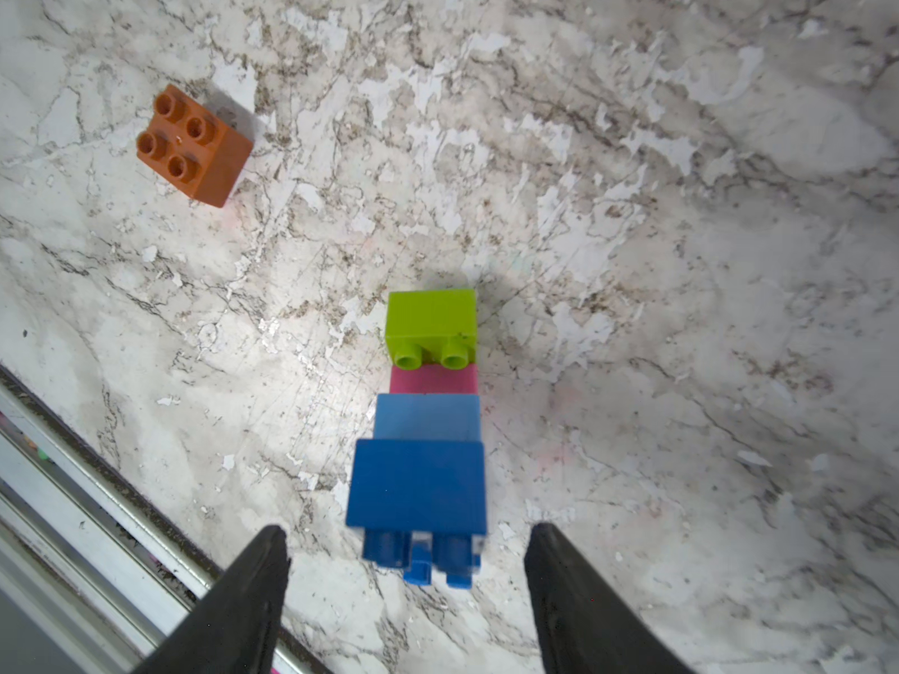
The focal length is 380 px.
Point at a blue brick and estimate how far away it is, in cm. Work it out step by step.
Location: (437, 415)
Edge pixels: (375, 415), (480, 418)
Span in the image = √((480 − 375)² + (418 − 415)²) = 105 px
True span ≈ 3.0 cm
Depth = focal length × true span / span in the image = 380 × 3.0 / 105 = 10.9 cm
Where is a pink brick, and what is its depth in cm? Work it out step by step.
Location: (426, 380)
Edge pixels: (390, 379), (477, 379)
Span in the image = 477 − 390 = 87 px
True span ≈ 3.1 cm
Depth = focal length × true span / span in the image = 380 × 3.1 / 87 = 13.5 cm
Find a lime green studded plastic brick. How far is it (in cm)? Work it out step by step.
Location: (430, 333)
Edge pixels: (385, 330), (476, 328)
Span in the image = √((476 − 385)² + (330 − 328)²) = 91 px
True span ≈ 3.1 cm
Depth = focal length × true span / span in the image = 380 × 3.1 / 91 = 12.9 cm
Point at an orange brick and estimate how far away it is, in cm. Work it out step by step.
Location: (190, 146)
Edge pixels: (169, 180), (214, 116)
Span in the image = √((214 − 169)² + (180 − 116)²) = 78 px
True span ≈ 3.0 cm
Depth = focal length × true span / span in the image = 380 × 3.0 / 78 = 14.6 cm
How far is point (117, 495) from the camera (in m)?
0.197
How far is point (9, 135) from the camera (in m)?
0.190
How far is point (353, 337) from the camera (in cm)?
16.9
